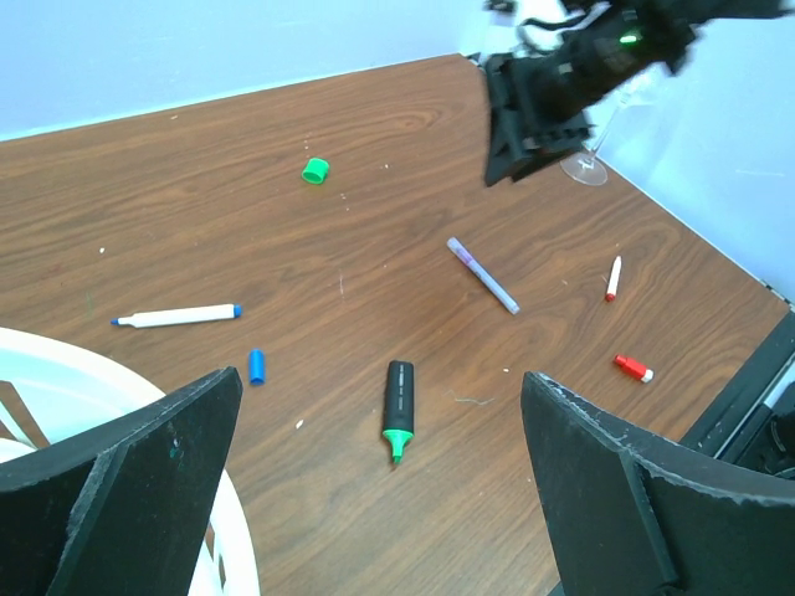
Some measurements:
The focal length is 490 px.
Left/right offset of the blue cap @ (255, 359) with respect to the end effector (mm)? Left: 126 millimeters.
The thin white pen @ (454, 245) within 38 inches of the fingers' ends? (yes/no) Yes.
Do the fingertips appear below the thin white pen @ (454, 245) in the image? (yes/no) Yes.
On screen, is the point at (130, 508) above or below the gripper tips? Below.
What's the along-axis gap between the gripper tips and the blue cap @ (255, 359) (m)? 0.172 meters.
